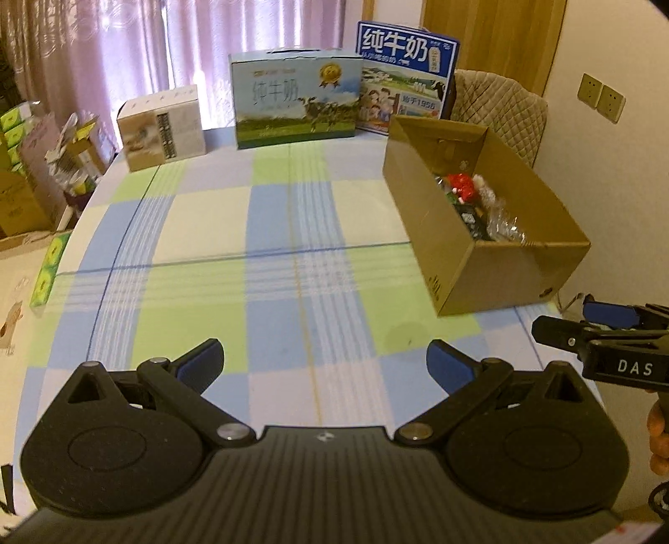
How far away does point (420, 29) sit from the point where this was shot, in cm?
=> 58.0 centimeters
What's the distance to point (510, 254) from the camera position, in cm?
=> 29.8 centimeters
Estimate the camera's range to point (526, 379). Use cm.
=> 7.7 centimeters
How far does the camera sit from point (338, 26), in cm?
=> 114.9 centimeters
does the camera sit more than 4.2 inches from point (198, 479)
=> no
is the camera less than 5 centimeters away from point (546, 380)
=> no
